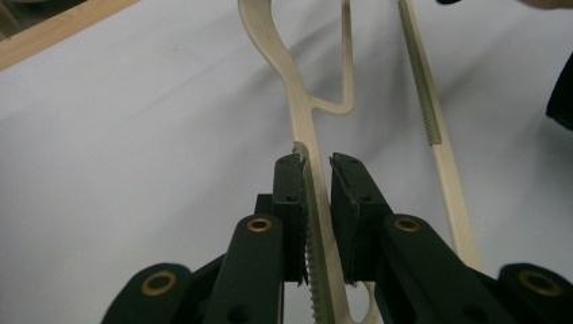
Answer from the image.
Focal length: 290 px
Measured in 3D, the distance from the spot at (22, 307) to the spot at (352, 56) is 27.2 centimetres.
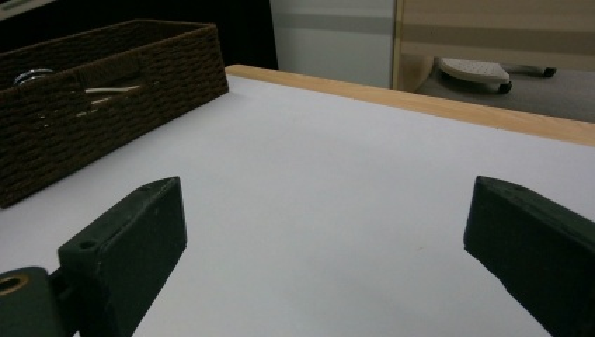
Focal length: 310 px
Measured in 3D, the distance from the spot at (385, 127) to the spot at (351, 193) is 13.8 centimetres.
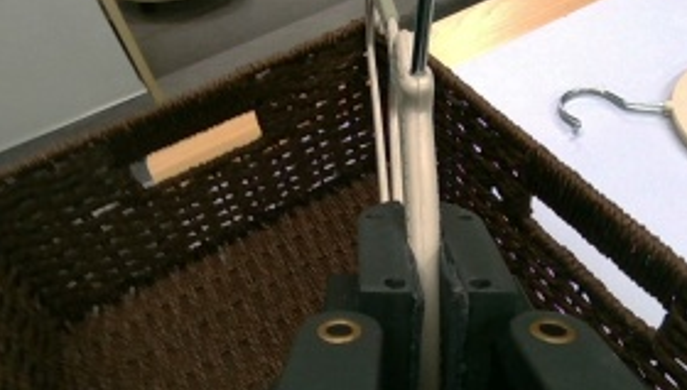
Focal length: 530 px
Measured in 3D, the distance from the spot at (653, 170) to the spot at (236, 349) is 30.8 centimetres.
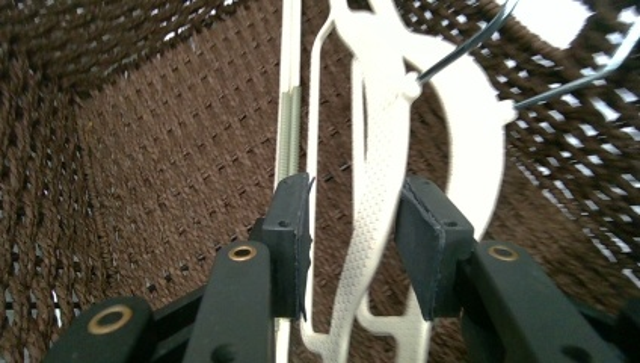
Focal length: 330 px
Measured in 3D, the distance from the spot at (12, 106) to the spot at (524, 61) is 29.1 centimetres.
